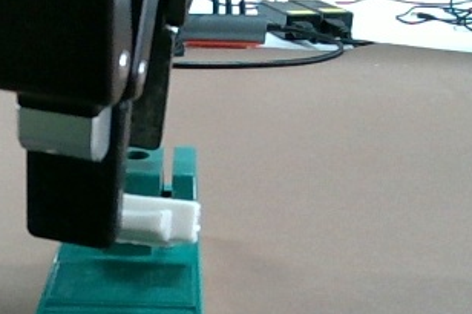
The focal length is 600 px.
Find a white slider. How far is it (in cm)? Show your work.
Position in the image: (152, 221)
Opposite edges: (157, 245), (162, 197)
Size in pixels = √((162 - 157)² + (245 - 197)²) = 48 px
Actual size ≈ 1.3 cm
Depth = focal length × actual size / size in pixels = 600 × 1.3 / 48 = 16.2 cm
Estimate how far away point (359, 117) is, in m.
0.40
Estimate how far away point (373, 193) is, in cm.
28.7
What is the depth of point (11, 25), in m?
0.10
